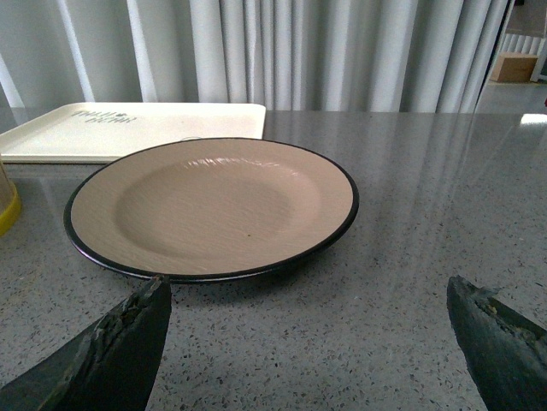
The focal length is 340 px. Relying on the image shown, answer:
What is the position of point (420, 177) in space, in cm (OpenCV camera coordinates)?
(17.8, -3.9, 41.0)

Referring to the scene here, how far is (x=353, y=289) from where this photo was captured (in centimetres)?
24.0

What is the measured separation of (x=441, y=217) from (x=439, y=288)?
108 mm

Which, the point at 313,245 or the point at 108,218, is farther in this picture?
the point at 108,218

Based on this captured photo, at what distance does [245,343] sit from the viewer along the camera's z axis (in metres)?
0.199

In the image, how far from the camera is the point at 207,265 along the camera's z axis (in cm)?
20.4

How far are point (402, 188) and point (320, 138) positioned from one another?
19.9cm

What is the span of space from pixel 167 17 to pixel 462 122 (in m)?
0.584

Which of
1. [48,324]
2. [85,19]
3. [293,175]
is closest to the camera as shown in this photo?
[48,324]

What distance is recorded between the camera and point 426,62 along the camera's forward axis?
643mm

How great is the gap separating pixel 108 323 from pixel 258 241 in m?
0.194

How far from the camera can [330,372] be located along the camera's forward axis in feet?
0.604

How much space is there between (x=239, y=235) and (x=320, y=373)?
12.6 centimetres

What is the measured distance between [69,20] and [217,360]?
0.674 m

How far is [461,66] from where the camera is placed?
2.077ft

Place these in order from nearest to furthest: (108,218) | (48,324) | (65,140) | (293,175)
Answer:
(48,324) → (108,218) → (293,175) → (65,140)

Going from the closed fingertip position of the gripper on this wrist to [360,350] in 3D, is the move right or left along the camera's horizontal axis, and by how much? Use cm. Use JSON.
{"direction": "right", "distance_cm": 4.2}

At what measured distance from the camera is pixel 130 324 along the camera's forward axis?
0.078 meters

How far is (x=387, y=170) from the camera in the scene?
427 millimetres

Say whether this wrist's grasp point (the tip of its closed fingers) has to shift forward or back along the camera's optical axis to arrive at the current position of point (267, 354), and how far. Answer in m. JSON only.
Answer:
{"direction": "forward", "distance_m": 0.093}

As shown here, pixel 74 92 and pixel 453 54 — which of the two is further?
pixel 74 92

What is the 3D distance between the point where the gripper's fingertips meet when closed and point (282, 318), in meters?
0.125

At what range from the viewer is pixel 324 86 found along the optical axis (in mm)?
667

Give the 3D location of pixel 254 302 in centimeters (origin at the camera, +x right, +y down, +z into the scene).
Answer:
(-1.3, 6.2, 22.7)

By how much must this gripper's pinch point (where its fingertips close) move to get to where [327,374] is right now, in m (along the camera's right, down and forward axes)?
(0.021, 0.066, 0.082)

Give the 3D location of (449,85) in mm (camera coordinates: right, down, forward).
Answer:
(343, -243, 660)
